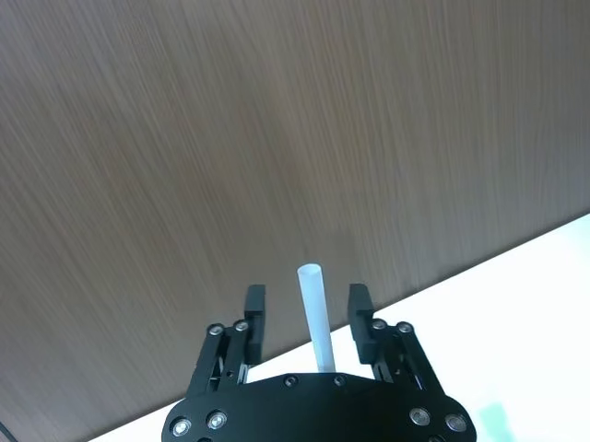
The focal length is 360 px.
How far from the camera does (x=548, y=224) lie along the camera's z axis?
0.47m

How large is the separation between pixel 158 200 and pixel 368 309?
226 millimetres

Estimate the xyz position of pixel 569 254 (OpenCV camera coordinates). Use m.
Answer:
(0.320, 0.037, 0.417)

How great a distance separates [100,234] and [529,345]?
399 mm

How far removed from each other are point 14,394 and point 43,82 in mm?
292

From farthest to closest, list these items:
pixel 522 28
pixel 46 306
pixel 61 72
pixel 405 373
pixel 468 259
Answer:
1. pixel 468 259
2. pixel 522 28
3. pixel 46 306
4. pixel 61 72
5. pixel 405 373

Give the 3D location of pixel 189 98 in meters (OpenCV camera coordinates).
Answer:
(-0.087, -0.104, 0.302)

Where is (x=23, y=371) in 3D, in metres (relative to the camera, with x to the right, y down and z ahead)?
(-0.256, 0.141, 0.340)

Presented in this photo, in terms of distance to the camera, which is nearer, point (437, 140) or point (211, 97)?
point (211, 97)

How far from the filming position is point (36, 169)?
28.7cm

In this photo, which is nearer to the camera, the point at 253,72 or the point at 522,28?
the point at 253,72

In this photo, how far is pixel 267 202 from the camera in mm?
352

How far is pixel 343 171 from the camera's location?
0.36 metres

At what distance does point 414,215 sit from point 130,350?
1.090 feet

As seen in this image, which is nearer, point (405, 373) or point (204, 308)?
point (405, 373)

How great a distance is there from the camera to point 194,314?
370 mm

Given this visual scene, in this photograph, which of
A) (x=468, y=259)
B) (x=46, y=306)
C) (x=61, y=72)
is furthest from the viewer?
(x=468, y=259)

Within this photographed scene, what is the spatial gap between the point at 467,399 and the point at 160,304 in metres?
0.29

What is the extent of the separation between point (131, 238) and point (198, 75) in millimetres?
156

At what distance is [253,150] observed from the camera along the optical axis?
0.33m

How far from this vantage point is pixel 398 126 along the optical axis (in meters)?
0.36

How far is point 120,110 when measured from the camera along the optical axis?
0.29 meters

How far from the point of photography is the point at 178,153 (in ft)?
1.03
